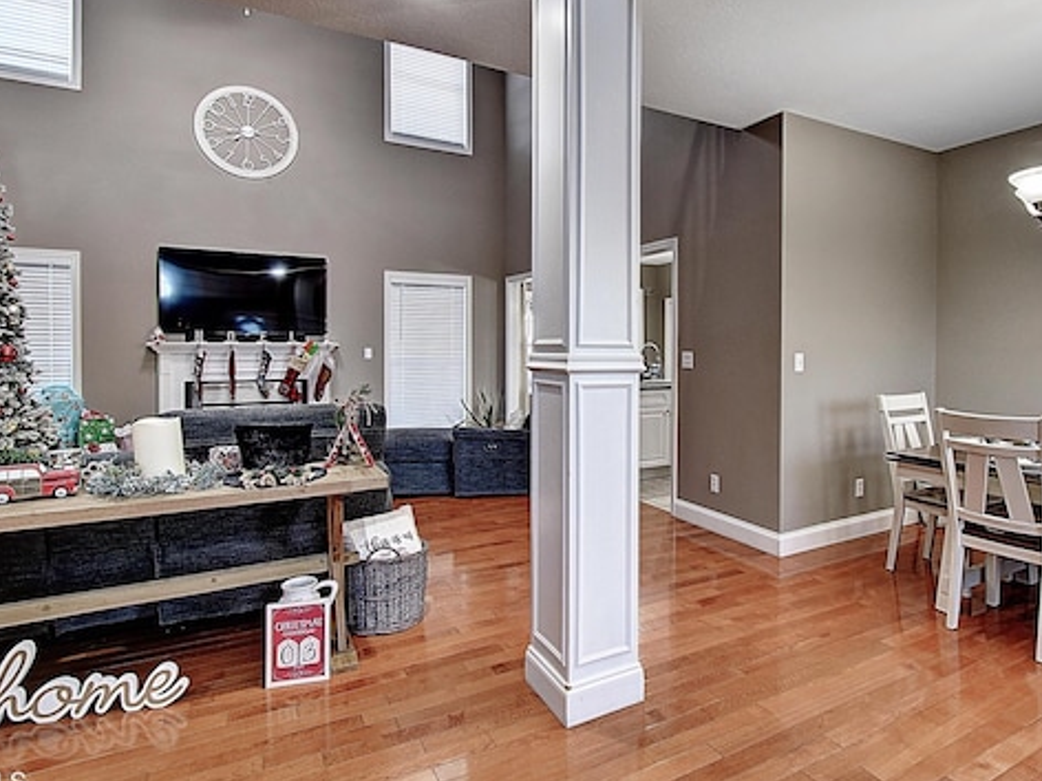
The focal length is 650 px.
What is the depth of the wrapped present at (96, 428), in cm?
372.9
